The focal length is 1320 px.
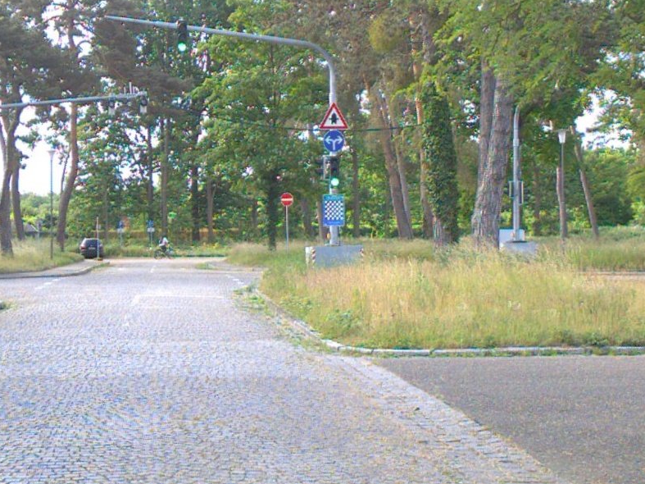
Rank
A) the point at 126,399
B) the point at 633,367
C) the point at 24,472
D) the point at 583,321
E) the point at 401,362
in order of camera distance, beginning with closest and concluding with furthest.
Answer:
the point at 24,472 < the point at 126,399 < the point at 633,367 < the point at 401,362 < the point at 583,321

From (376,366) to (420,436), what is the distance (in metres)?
5.79

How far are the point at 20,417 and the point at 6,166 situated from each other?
63.0 metres

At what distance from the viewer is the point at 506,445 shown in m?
10.2

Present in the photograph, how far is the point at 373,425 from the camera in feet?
35.9

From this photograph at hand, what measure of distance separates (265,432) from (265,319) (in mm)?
15483

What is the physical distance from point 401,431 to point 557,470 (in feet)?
6.07

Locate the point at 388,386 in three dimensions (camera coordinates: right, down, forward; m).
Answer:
(0.69, 1.45, 14.08)

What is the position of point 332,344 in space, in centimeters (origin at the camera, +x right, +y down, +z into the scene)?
(13, 139, 1908)

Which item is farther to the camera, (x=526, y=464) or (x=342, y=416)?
(x=342, y=416)

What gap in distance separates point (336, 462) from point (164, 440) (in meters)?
1.37

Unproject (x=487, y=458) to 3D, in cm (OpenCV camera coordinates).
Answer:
(117, 147, 965)

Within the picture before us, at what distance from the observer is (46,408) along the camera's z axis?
37.3ft

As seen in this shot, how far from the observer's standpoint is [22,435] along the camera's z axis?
9996 millimetres

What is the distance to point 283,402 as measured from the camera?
12139 mm

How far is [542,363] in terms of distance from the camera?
15.8 m

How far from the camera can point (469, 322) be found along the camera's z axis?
18426mm

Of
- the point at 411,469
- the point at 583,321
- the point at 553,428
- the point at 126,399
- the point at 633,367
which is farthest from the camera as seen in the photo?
the point at 583,321

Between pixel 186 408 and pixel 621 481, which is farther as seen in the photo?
pixel 186 408

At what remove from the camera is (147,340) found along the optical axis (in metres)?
19.0

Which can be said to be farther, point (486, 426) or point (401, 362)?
point (401, 362)

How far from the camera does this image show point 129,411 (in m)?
11.1

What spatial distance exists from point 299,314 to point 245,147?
40447mm
